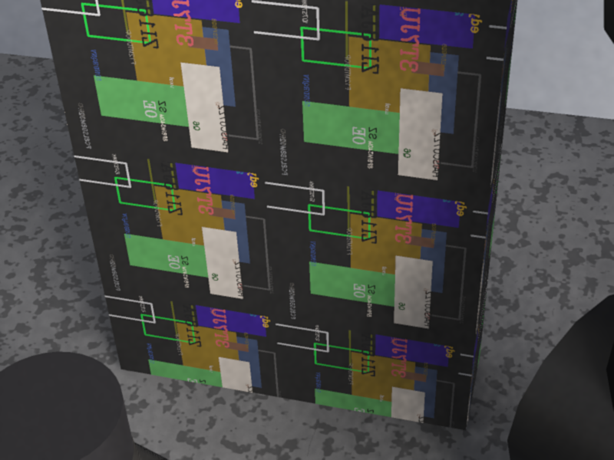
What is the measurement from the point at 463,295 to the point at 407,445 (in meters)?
0.105

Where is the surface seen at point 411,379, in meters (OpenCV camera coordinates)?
(0.054, 0.077, 0.584)

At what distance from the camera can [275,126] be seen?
19.41 inches

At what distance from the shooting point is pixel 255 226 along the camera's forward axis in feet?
1.763

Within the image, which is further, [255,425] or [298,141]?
[255,425]

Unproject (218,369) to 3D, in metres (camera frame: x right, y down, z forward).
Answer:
(-0.048, 0.076, 0.617)

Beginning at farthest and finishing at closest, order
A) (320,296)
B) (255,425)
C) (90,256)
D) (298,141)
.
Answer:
(90,256) → (255,425) → (320,296) → (298,141)

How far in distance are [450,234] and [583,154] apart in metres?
0.290

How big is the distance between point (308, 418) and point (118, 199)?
0.161m

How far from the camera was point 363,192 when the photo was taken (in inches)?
19.93

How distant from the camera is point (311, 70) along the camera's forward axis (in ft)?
1.537

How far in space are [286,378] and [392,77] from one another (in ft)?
0.687

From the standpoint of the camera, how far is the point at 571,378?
39.3cm

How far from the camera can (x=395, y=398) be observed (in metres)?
0.597

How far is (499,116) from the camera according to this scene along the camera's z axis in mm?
474

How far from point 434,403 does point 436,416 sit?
0.011 metres

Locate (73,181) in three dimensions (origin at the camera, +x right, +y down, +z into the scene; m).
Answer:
(-0.157, -0.033, 0.765)

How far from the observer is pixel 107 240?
0.570 metres

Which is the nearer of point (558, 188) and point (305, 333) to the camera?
point (305, 333)

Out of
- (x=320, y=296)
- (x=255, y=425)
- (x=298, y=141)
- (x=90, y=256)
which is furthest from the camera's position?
(x=90, y=256)

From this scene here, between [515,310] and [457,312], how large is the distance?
13.1 cm

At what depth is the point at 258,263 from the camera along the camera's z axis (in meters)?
0.554

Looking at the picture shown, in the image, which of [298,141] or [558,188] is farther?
[558,188]
